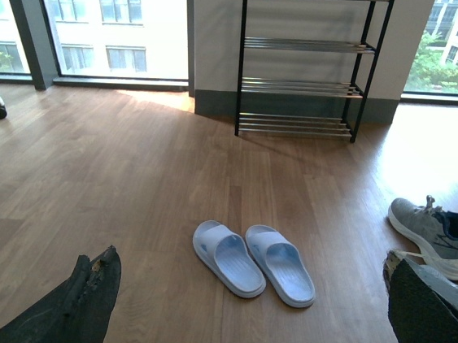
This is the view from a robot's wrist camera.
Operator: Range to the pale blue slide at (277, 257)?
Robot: About 76.8 centimeters.
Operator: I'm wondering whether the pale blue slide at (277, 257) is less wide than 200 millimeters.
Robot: Yes.
